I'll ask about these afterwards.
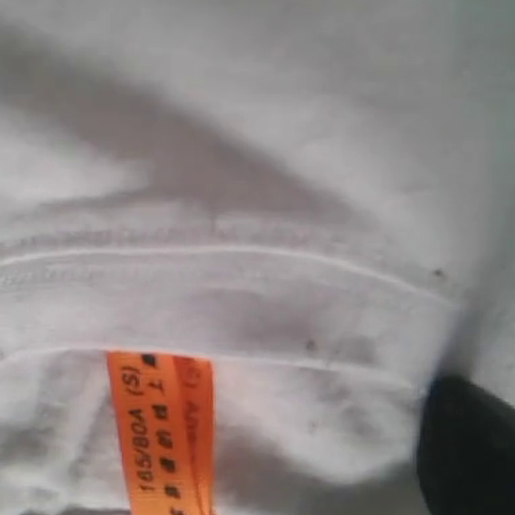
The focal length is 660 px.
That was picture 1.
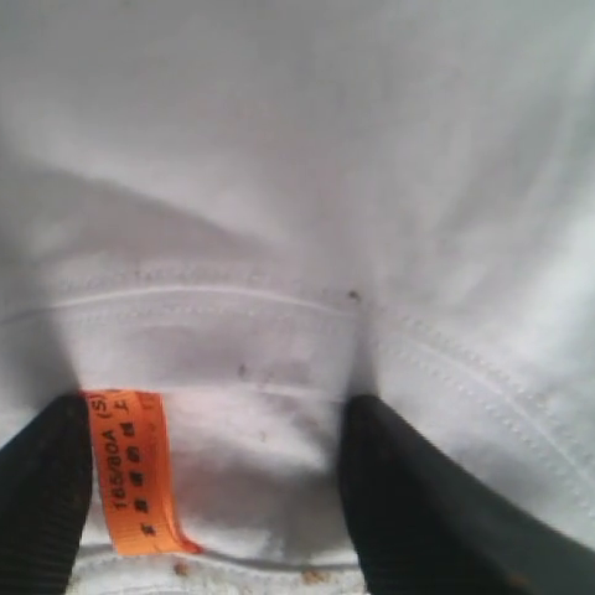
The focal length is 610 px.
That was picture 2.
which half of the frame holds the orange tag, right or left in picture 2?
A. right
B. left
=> B
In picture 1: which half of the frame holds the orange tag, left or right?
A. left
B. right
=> A
